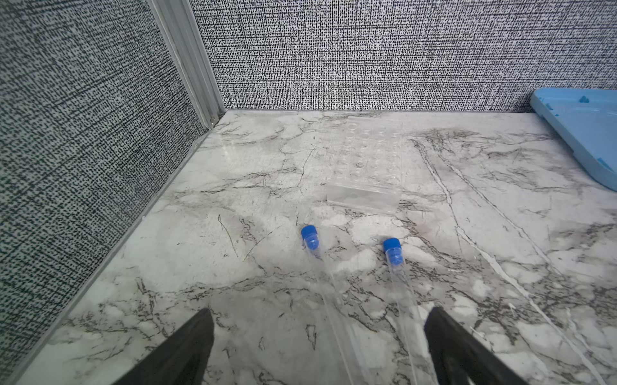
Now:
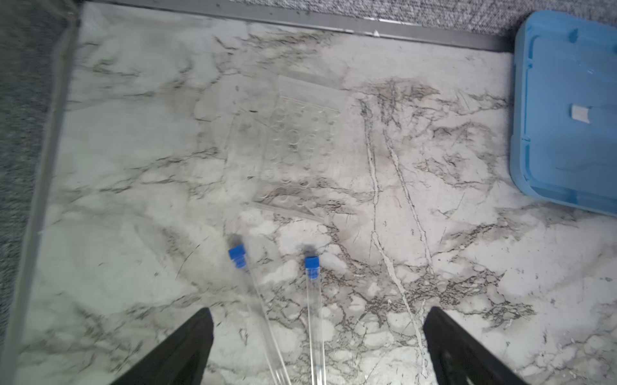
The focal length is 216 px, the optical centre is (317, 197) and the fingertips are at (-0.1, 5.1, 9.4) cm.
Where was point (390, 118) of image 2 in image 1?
[442, 148]
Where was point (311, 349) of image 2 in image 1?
[412, 368]
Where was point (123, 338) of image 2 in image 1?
[170, 321]
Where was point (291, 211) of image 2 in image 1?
[363, 207]
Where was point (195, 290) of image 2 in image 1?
[261, 273]
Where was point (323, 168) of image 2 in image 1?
[389, 177]
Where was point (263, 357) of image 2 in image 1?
[339, 372]
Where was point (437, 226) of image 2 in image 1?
[535, 224]
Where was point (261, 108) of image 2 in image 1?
[332, 146]
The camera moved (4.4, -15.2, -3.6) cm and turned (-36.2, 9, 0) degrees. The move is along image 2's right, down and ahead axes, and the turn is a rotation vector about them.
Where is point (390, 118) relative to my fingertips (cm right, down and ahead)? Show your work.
Match in image 1: (442, 148)
Lens distortion: small
Corrected for the turn = (442, 148) rotated by (36.2, -9, 0) degrees = (443, -34)
Shift in y = -34 − 118 = -152 px
Pixels from centre = -34 − 197 = -231 px
Depth = (focal length × move down − pixels from centre × move ahead) ÷ shift = (216 × (-15.2) − (-231) × (-3.6)) ÷ (-152) = (-3283.2 − 831.6) ÷ (-152) = -4114.8 ÷ (-152) = 27.1 cm
Right of the camera ≈ 9.2 cm
Down from the camera ≈ -9.3 cm
From the fingertips = (right, down, depth) − fingertips = (9.2, -9.3, 27.1) − (-0.1, 5.1, 9.4) = (9.3, -14.4, 17.7) cm
Between the fingers? no
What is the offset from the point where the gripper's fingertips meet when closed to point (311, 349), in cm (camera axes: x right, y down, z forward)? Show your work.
Match in image 1: (412, 368)
Lens distortion: small
Corrected for the turn = (412, 368) rotated by (36.2, -9, 0) degrees = (358, 202)
Shift in y = 202 − 349 = -147 px
Pixels from centre = 202 − 197 = 5 px
Depth = (focal length × move down − pixels from centre × move ahead) ÷ shift = (216 × (-15.2) − 5 × (-3.6)) ÷ (-147) = (-3283.2 − (-18)) ÷ (-147) = -3265.2 ÷ (-147) = 22.2 cm
Right of the camera ≈ -0.7 cm
Down from the camera ≈ 14.7 cm
From the fingertips = (right, down, depth) − fingertips = (-0.7, 14.7, 22.2) − (-0.1, 5.1, 9.4) = (-0.6, 9.6, 12.8) cm
Between the fingers? no
